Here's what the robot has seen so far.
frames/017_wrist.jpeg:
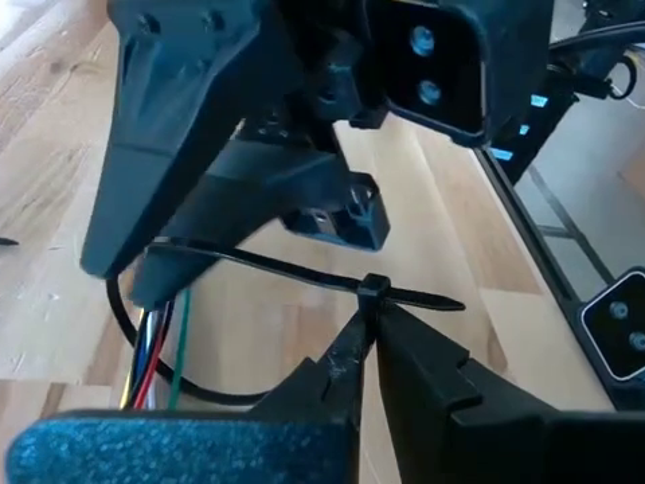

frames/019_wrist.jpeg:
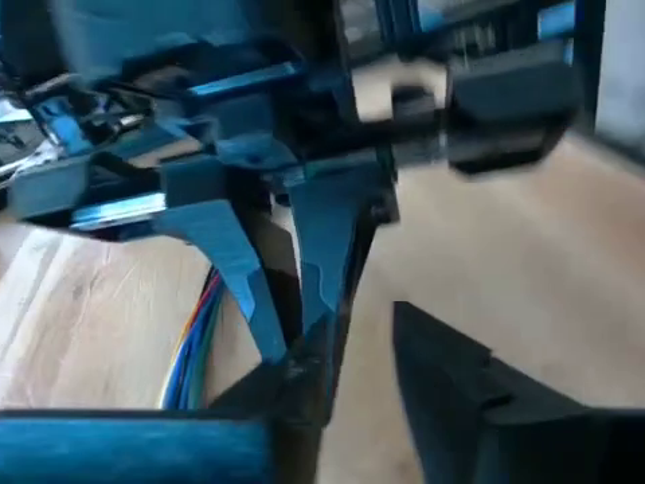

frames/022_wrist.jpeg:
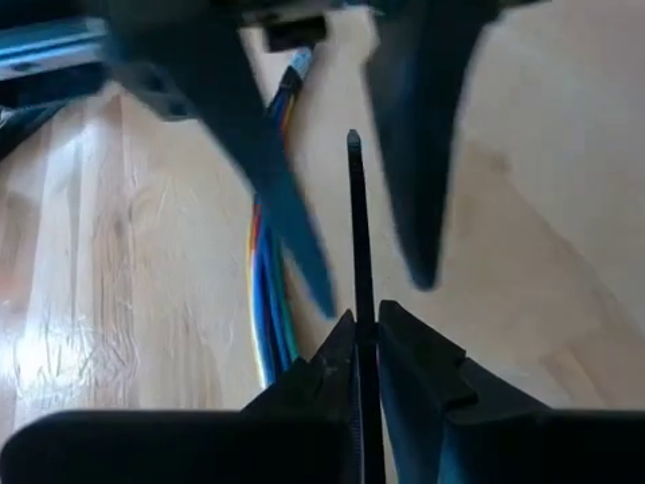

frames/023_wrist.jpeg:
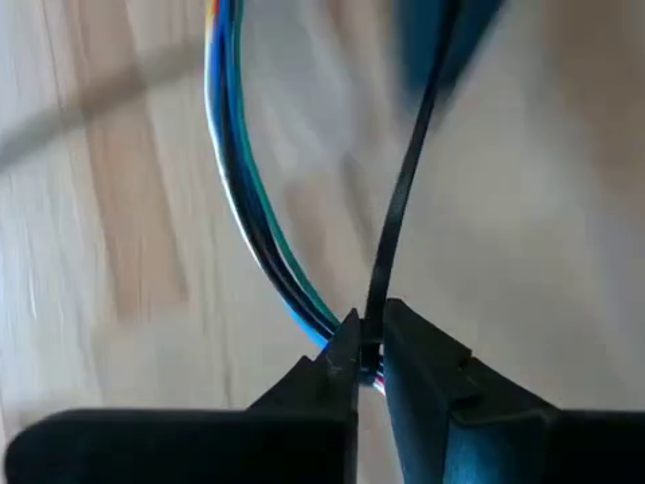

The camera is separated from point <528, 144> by 144 millimetres.
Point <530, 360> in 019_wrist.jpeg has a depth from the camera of 154 millimetres.
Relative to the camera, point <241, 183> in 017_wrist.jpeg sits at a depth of 147 millimetres.
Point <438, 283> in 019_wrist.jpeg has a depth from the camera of 198 millimetres.
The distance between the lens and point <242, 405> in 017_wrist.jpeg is 168 millimetres.
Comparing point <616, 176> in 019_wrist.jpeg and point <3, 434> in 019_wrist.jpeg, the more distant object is point <616, 176> in 019_wrist.jpeg.
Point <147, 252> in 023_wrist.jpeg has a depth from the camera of 166 millimetres.
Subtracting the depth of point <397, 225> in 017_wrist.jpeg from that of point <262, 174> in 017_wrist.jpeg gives -127 millimetres.
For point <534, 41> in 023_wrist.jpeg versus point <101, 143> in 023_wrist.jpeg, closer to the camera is point <534, 41> in 023_wrist.jpeg.
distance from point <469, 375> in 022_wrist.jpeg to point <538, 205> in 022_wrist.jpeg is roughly 95 millimetres
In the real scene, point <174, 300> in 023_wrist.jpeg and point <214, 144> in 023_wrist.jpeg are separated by 60 millimetres, point to point.
